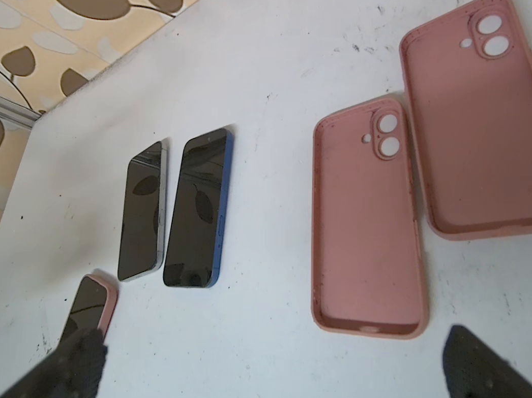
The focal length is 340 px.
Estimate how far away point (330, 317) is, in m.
0.230
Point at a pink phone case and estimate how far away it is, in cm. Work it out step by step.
Position in the image: (369, 277)
Edges: (348, 108), (372, 335)
Size in the image = √((372 − 348)² + (335 − 108)²) = 228 px
Actual size ≈ 15.4 cm
Depth = focal length × actual size ÷ size in the image = 340 × 15.4 ÷ 228 = 23.0 cm
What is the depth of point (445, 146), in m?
0.222
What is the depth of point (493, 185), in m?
0.199
